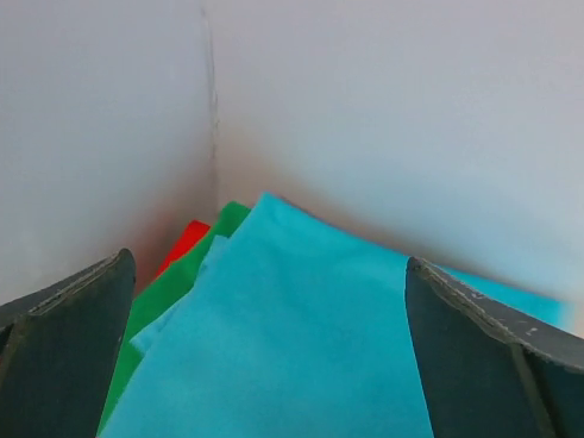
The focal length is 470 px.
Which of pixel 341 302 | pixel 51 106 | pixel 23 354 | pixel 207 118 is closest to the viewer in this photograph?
pixel 23 354

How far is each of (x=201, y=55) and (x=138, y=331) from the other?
0.166 m

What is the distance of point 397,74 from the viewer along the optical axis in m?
0.222

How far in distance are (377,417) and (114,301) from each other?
17.1cm

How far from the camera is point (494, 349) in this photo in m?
0.086

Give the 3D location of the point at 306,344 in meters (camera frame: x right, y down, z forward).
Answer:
(0.008, 0.073, 0.273)

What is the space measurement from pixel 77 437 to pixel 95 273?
0.040m

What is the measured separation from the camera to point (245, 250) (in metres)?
0.317

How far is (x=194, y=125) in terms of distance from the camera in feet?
1.028

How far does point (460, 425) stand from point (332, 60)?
185mm

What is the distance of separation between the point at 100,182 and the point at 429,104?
17.6cm

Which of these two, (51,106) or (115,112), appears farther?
(115,112)

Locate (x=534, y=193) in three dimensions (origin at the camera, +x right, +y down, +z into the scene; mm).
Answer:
(122, -13, 234)

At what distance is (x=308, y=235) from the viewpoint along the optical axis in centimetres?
34.3

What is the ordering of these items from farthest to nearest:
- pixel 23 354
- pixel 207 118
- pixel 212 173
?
pixel 212 173 > pixel 207 118 > pixel 23 354

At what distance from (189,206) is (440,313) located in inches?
11.13

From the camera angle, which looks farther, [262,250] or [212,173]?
[212,173]

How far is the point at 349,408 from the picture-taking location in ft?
0.817

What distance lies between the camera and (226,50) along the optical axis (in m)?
0.275

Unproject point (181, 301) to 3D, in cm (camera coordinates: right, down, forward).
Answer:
(-6.7, 5.0, 28.0)

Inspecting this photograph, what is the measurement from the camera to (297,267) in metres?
0.316

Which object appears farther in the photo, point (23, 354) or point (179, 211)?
point (179, 211)

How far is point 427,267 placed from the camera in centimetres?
13.2
